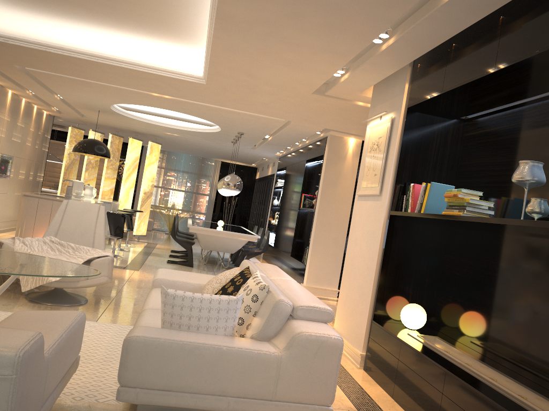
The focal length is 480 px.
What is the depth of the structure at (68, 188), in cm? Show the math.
Edges: (68, 179), (68, 198)
Actual size ≈ 32.3 cm
Size in the image = 198 - 179 = 19 px
Distance = focal length · actual size / size in the image = 480 · 32.3 / 19 = 816.0 cm
